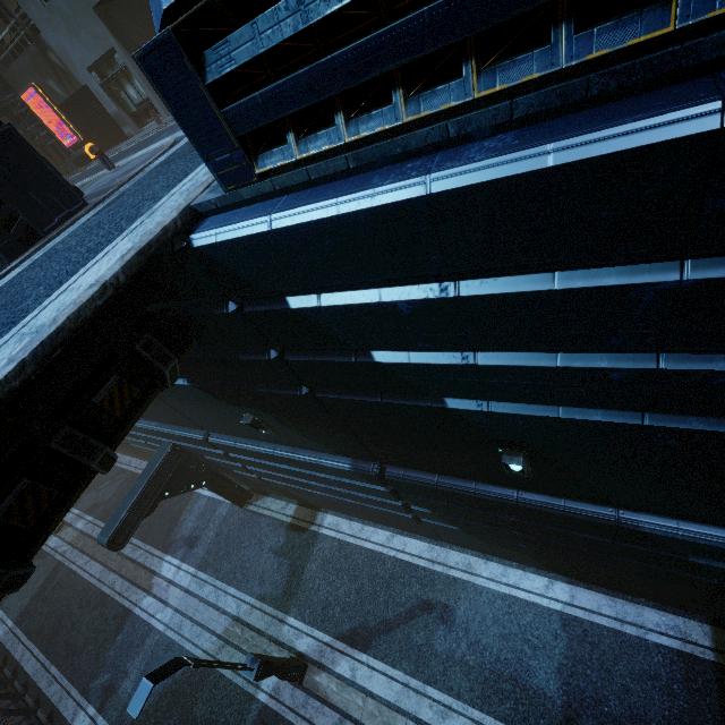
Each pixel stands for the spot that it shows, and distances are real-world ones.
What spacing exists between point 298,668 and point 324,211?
43.8ft

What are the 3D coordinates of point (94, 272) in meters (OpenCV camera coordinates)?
(-2.78, -0.94, 3.76)

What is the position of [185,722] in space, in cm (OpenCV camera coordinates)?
(-574, 1164, 1173)

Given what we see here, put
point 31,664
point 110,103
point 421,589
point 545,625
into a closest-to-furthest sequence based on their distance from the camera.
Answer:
point 545,625
point 421,589
point 31,664
point 110,103

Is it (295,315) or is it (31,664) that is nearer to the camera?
(295,315)

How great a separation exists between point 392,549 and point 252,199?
484 inches

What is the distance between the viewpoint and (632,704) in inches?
329

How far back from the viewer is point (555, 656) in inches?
368

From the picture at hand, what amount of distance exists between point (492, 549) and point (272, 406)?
8.21 m

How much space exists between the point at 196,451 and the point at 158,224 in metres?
10.9

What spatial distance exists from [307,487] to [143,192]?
29.3 feet

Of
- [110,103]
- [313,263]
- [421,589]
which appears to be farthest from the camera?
[110,103]

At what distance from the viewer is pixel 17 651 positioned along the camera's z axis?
16078 mm

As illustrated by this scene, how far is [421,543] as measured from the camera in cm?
1234

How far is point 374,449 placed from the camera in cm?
738

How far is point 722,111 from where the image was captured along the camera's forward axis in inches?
68.6

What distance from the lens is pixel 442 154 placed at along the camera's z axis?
2.61 meters

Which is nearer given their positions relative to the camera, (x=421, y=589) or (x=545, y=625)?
(x=545, y=625)

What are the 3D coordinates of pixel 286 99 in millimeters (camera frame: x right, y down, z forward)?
(-583, -2007, 2762)

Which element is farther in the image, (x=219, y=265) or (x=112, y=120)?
(x=112, y=120)

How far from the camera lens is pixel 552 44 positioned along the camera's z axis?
207 cm

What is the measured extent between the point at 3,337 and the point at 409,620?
12.1m

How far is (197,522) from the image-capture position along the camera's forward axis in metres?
16.7
